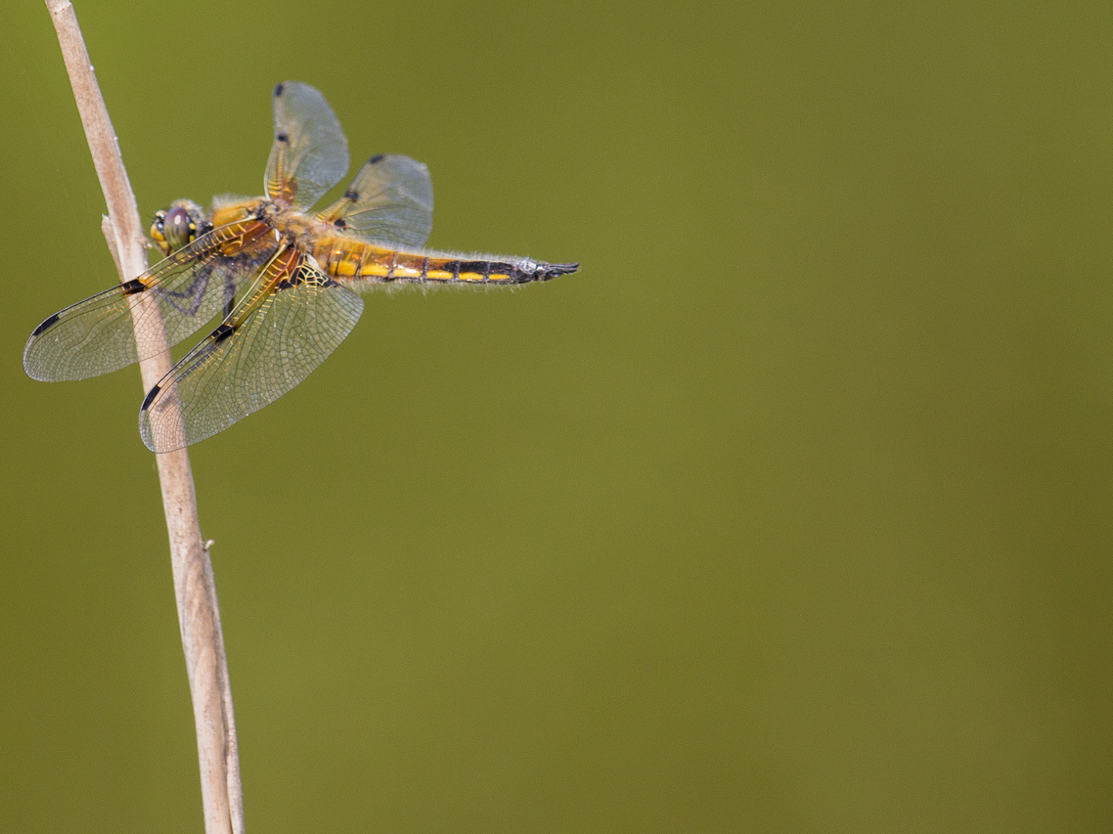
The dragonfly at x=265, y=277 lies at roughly 113 mm from the camera.
